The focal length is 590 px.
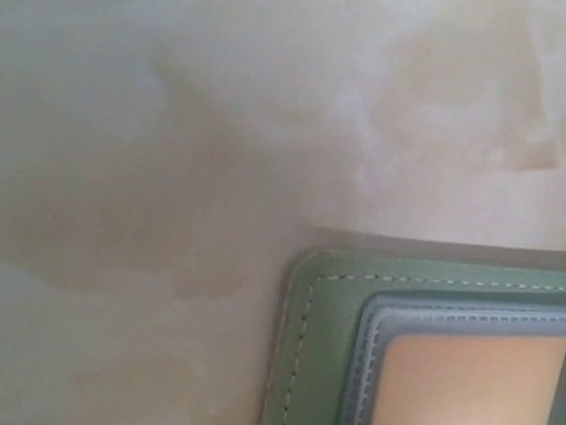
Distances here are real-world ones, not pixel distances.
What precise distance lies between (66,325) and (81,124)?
25 millimetres

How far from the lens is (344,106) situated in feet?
0.265

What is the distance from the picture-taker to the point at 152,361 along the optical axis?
8.0cm

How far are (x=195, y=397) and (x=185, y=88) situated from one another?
0.043 metres

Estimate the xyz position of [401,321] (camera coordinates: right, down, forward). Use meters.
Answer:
(0.018, 0.017, 0.089)

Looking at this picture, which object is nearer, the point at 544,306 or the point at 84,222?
the point at 84,222

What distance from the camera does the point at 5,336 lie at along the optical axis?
73 millimetres

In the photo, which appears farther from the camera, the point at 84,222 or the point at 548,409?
the point at 548,409

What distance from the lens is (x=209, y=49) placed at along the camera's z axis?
0.073 meters

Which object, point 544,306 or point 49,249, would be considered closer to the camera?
point 49,249

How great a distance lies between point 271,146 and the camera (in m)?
0.079

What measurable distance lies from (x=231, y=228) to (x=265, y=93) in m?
0.018

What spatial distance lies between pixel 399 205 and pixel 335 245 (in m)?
0.012

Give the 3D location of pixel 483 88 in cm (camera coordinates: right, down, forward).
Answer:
(3.0, -1.8, 8.7)

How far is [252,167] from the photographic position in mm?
79

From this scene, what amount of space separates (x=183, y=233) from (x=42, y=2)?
30mm

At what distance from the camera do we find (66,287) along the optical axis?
0.244 feet

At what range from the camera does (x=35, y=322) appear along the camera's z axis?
7.4 cm

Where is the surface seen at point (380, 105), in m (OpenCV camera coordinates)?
(0.014, -0.015, 0.083)

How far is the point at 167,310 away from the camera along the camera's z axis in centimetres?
7.9
